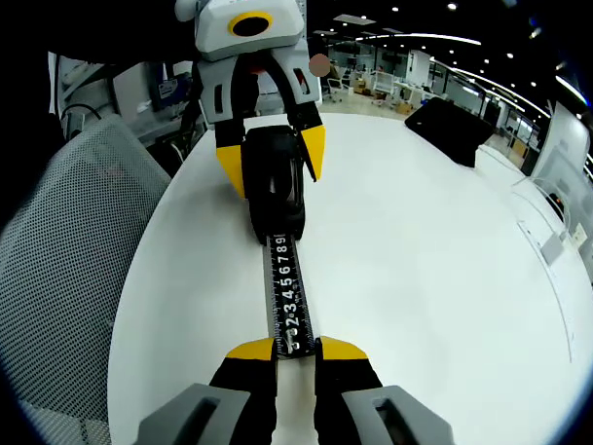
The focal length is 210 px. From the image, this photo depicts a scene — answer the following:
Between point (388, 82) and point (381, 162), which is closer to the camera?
point (381, 162)

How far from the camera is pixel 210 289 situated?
154mm

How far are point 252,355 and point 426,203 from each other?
9.89 inches

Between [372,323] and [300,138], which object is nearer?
[372,323]

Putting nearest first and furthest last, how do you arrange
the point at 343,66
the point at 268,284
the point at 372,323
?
1. the point at 372,323
2. the point at 268,284
3. the point at 343,66

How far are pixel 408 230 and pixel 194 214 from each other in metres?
0.240

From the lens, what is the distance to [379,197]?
23.3 centimetres

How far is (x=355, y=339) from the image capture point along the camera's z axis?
0.402 ft

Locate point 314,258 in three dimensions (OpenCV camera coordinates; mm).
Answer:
(15, 31, 176)

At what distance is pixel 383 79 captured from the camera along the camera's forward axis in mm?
3270

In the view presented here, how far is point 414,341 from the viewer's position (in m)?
0.114

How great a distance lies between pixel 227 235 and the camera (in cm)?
19.8

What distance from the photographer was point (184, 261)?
17.4 centimetres

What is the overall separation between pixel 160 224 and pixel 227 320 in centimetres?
15.7

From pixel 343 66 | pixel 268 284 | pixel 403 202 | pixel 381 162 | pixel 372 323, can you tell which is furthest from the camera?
pixel 343 66

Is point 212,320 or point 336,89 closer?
point 212,320

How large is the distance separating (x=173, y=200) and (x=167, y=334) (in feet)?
0.607

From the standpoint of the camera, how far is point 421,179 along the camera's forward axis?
267 mm

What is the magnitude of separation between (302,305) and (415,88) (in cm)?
450.2

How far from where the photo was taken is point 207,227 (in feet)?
0.679

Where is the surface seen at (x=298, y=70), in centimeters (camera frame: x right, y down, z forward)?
(0.1, -12.6, 13.7)

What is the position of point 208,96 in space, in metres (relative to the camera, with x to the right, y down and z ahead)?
(-0.073, -0.107, 0.139)

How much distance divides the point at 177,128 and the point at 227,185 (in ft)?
3.314
